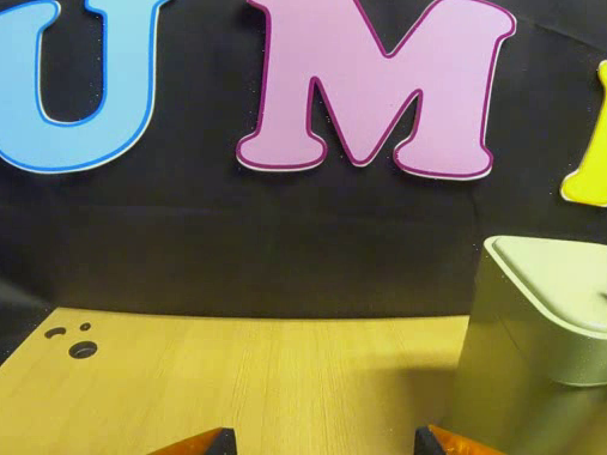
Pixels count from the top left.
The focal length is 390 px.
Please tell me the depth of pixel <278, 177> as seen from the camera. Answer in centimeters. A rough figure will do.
51 centimeters
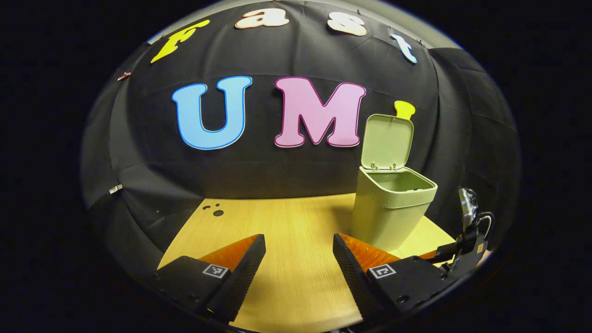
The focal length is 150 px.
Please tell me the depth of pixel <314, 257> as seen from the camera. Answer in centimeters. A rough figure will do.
39 centimeters
